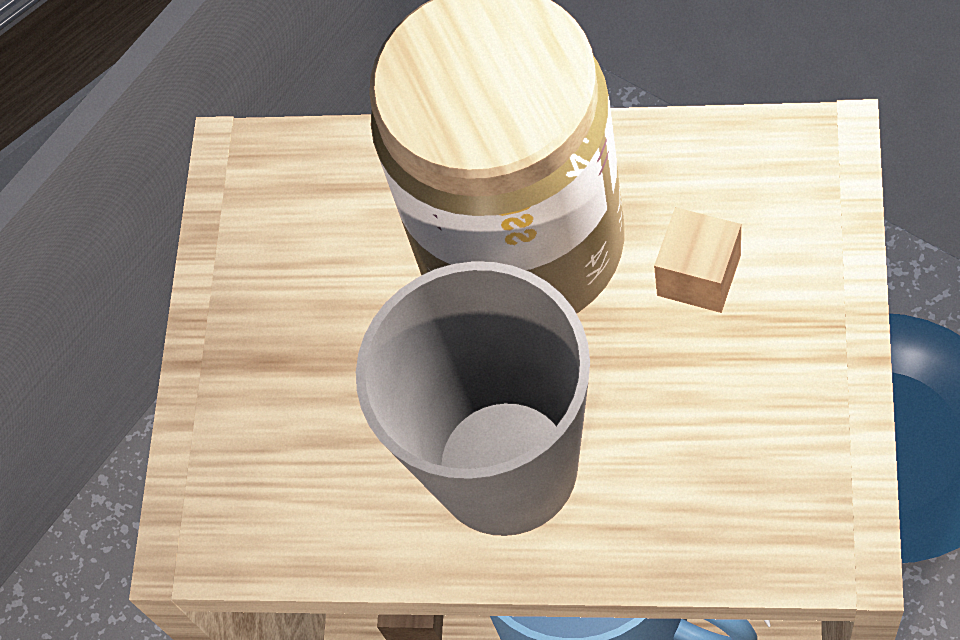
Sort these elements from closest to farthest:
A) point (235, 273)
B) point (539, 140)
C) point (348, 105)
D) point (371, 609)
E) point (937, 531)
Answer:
point (539, 140) → point (371, 609) → point (235, 273) → point (937, 531) → point (348, 105)

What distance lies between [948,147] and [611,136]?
1.91 meters

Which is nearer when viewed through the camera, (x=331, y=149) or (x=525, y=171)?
(x=525, y=171)

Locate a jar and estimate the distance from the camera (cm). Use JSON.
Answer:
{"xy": [500, 142], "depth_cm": 52.7}

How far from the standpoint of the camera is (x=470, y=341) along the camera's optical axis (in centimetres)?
57.2

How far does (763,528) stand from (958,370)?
78.3cm

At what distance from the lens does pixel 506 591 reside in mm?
583

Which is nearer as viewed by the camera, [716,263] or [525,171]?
[525,171]

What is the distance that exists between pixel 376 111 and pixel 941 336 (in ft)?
2.88

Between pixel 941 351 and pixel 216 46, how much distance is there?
0.58 metres

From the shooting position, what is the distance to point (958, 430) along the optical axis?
1306 millimetres

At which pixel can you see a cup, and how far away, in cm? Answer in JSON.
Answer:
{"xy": [480, 392], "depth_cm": 59.9}

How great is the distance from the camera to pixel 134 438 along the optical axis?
1397 millimetres

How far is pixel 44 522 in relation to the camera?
4.472 ft

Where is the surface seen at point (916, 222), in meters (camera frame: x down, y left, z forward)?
(-0.129, -0.579, 2.328)

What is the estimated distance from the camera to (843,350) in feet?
1.98

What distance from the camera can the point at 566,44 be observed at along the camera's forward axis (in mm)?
539

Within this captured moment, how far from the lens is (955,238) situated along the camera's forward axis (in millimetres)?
2311

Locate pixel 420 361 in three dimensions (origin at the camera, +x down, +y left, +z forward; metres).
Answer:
(0.013, 0.019, 0.566)
